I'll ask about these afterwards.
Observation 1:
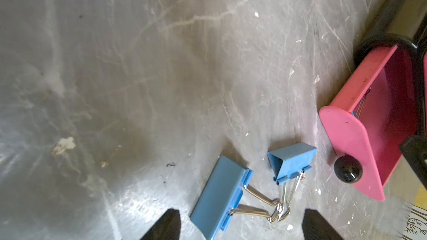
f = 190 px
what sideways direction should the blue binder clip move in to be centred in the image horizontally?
Left

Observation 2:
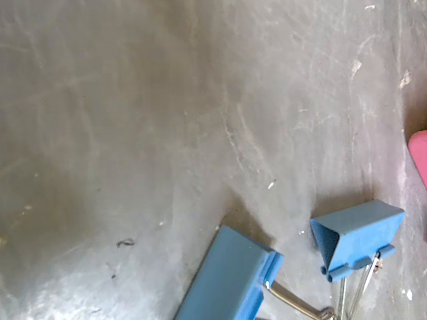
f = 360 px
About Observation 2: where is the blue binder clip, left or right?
Right

